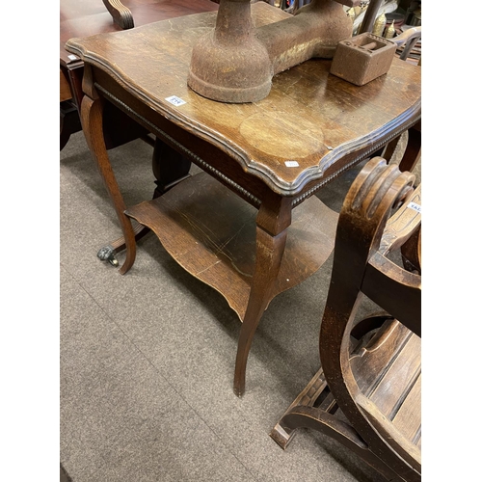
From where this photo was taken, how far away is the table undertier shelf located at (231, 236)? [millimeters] 1704
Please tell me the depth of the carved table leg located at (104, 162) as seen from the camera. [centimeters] 162.9
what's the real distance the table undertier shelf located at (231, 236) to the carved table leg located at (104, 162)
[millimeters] 414
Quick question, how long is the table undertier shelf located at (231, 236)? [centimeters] 59.7
